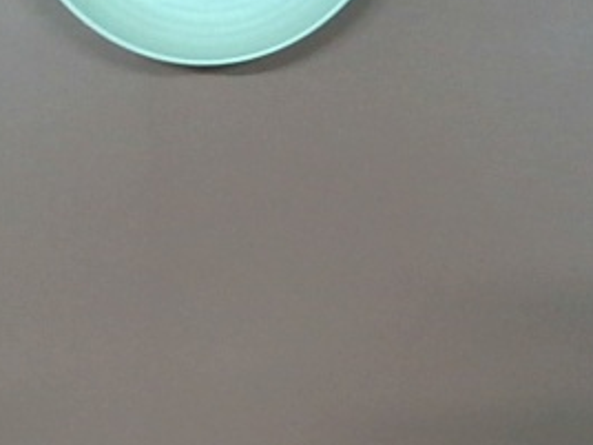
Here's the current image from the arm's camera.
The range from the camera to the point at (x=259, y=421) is 0.567 meters.
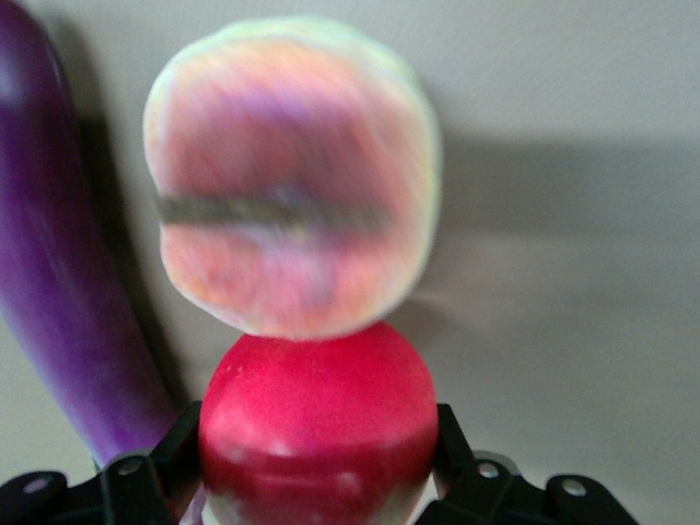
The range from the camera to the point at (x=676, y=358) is 0.159 meters.
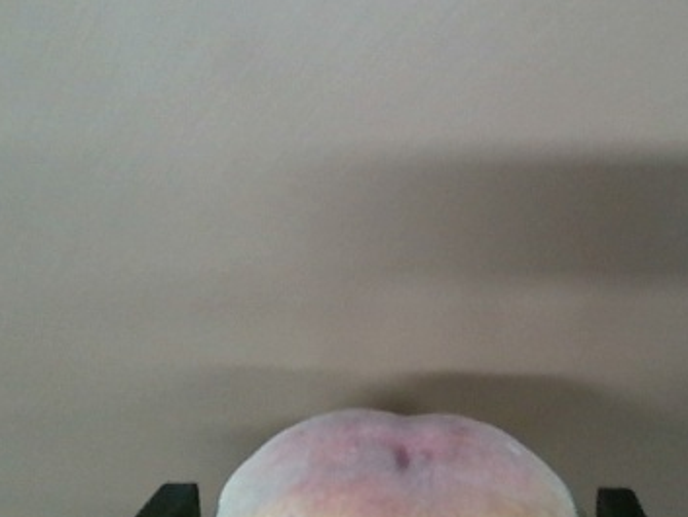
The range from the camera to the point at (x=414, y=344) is 0.188 meters.
